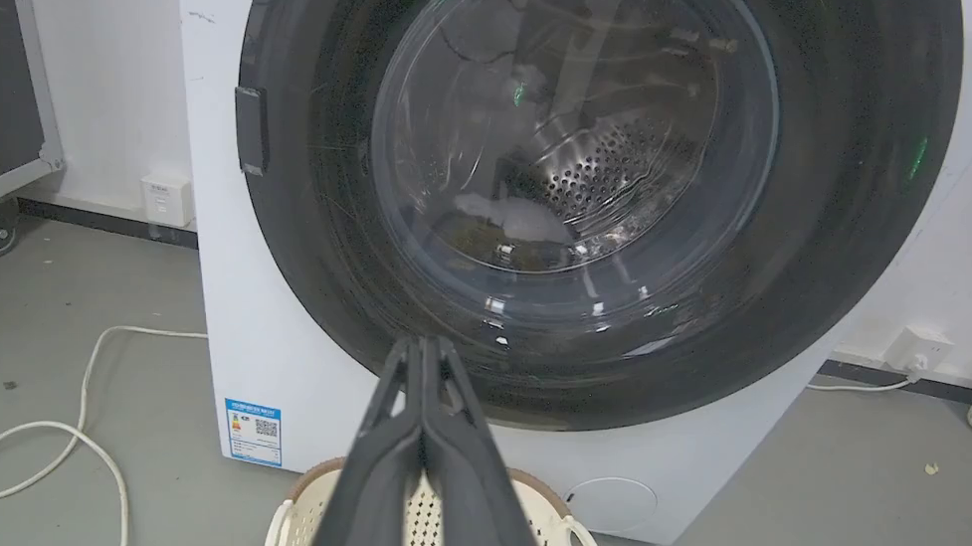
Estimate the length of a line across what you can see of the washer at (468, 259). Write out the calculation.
Physical size ~ 56.4 cm
Endpoints: (202, 259), (892, 259)
Size in the image = 892 - 202 = 690 px
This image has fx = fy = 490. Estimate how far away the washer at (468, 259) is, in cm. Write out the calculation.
Depth = focal length * physical size / size in the image = 490 * 56.4 / 690 = 40.1 cm
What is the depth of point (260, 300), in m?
0.49
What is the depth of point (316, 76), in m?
0.35
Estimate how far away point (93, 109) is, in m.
0.96
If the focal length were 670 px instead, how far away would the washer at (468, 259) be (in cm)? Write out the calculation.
Depth = focal length * physical size / size in the image = 670 * 56.4 / 690 = 54.8 cm
